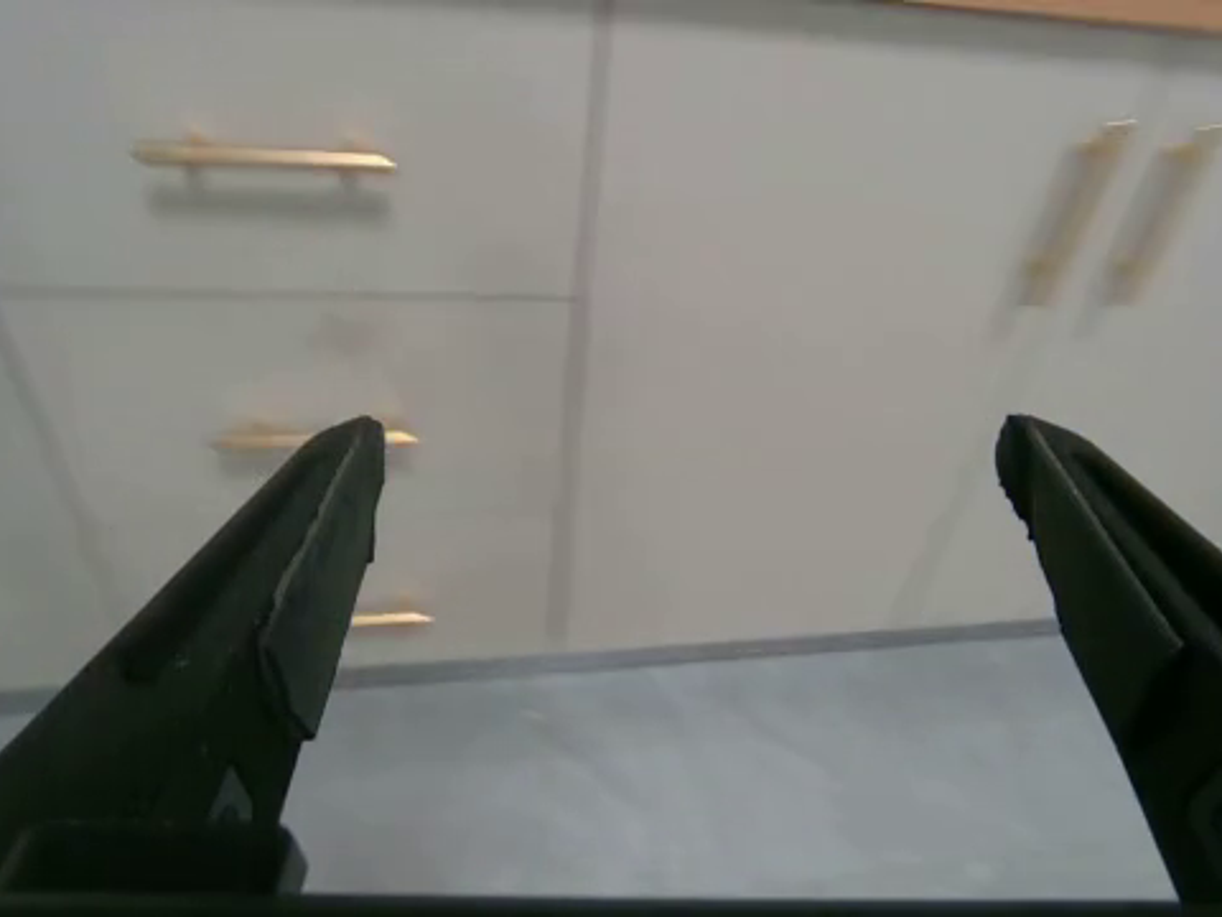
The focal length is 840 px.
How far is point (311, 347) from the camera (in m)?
0.611
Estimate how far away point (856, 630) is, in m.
1.021
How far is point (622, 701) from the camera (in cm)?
99.5
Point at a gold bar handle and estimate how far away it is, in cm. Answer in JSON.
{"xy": [1101, 151], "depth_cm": 61.4}
